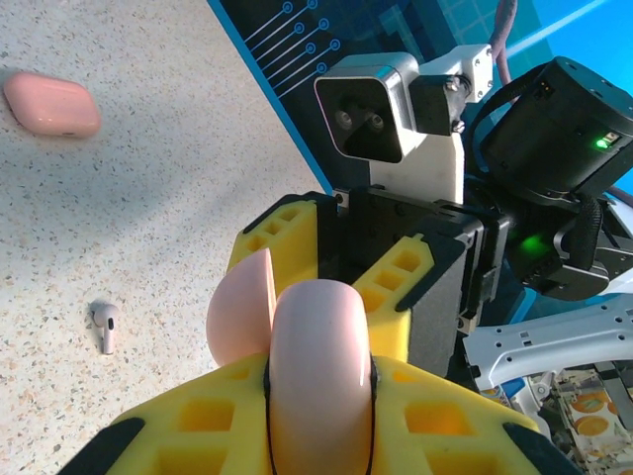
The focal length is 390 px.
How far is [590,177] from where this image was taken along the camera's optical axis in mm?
208

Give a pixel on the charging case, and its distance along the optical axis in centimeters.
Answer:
(318, 337), 7.1 centimeters

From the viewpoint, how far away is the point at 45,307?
0.235m

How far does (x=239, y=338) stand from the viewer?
0.103 meters

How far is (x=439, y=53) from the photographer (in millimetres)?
609

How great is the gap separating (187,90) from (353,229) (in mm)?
348

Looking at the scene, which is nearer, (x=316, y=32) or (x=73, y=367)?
(x=73, y=367)

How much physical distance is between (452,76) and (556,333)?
0.383m

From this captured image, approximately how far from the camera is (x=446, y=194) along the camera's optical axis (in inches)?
7.25

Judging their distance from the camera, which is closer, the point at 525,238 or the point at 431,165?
the point at 431,165

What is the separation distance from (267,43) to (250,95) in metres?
0.142

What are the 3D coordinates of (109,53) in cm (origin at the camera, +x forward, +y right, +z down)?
(36.9, -20.1, -17.7)

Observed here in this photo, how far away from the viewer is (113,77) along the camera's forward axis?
14.22 inches

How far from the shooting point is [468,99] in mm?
162

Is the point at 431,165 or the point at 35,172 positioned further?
the point at 35,172

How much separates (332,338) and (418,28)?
655 mm

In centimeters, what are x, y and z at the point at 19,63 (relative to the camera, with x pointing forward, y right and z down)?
(28.6, -22.3, -13.0)

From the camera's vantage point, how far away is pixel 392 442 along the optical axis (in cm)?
6.0
